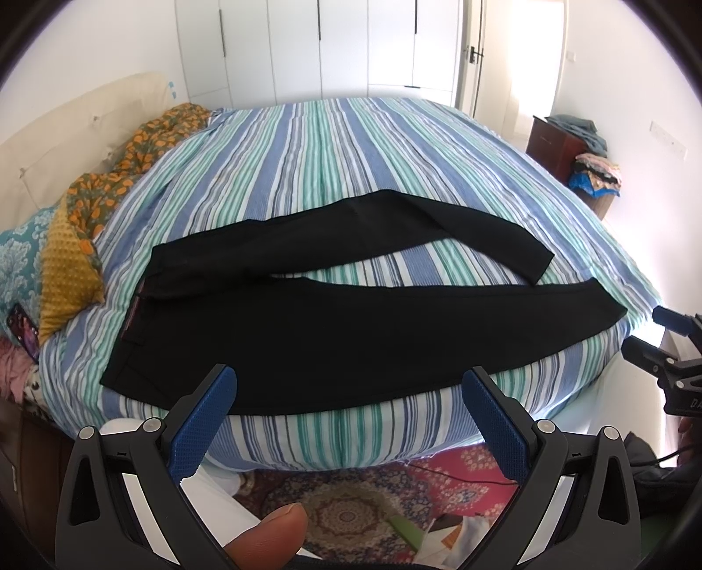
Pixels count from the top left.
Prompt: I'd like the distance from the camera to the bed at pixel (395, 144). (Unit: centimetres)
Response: 79.4 centimetres

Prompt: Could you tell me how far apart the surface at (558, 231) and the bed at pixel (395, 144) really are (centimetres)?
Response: 57.4 centimetres

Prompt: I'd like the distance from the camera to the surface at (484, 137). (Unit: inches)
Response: 35.5 inches

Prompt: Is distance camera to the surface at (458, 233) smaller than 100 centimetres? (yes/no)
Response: yes

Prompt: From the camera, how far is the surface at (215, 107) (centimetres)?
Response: 171.9 centimetres

